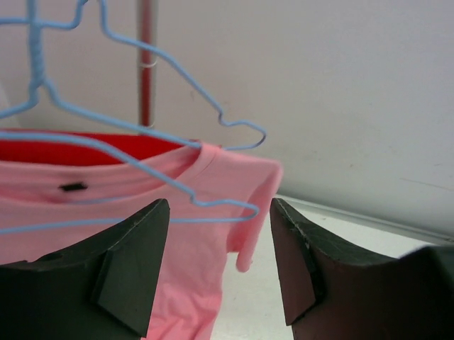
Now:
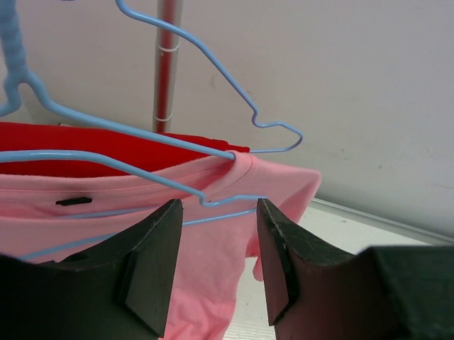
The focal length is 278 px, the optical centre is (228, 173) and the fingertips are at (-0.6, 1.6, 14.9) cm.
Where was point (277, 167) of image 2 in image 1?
[238, 156]
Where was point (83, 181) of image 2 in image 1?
[82, 168]
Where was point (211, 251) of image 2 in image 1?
[194, 244]
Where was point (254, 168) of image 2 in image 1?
[218, 157]
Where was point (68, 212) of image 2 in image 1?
[69, 197]
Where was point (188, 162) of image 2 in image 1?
[166, 152]
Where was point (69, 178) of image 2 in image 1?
[72, 166]
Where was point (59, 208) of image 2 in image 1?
[61, 194]
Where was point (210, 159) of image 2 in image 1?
[183, 150]
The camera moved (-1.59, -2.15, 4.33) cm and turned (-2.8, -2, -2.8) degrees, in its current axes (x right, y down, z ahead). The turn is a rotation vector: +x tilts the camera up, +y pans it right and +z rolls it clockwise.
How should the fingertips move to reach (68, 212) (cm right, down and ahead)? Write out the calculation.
In image 1: (69, 197)
Lens distortion: small
With the camera's turn undone = (69, 197) rotated by (2.8, 2, 2.8) degrees = (81, 176)
Disparity in y = 176 - 212 = -36 px
Pixels from centre = 176 - 173 = 3 px
Depth = (focal length × move down - pixels from centre × move ahead) / disparity = (278 × (-2.15) - 3 × 4.33) / (-36) = (-597.7 - 12.99) / (-36) = -610.69 / (-36) = 17.0 cm
Right of the camera = (x - centre x) × depth / focal length = (68 - 228) × 17.0 / 278 = -9.8 cm
Down from the camera = (y - centre y) × depth / focal length = (212 - 173) × 17.0 / 278 = 2.4 cm
From the fingertips = (right, down, depth) - fingertips = (-9.8, 2.4, 17.0) - (-0.6, 1.6, 14.9) = (-9.2, 0.8, 2.1) cm
Between the fingers? no
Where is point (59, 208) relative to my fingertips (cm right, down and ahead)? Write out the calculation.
In image 1: (61, 194)
Lens distortion: small
With the camera's turn undone = (61, 194) rotated by (2.8, 2, 2.8) degrees = (74, 172)
Disparity in y = 172 - 208 = -36 px
Pixels from centre = 172 - 173 = -1 px
Depth = (focal length × move down - pixels from centre × move ahead) / disparity = (278 × (-2.15) - (-1) × 4.33) / (-36) = (-597.7 - (-4.33)) / (-36) = -593.37 / (-36) = 16.5 cm
Right of the camera ≈ -10.2 cm
Down from the camera ≈ 2.1 cm
From the fingertips = (right, down, depth) - fingertips = (-10.2, 2.1, 16.5) - (-0.6, 1.6, 14.9) = (-9.6, 0.5, 1.6) cm
Between the fingers? no
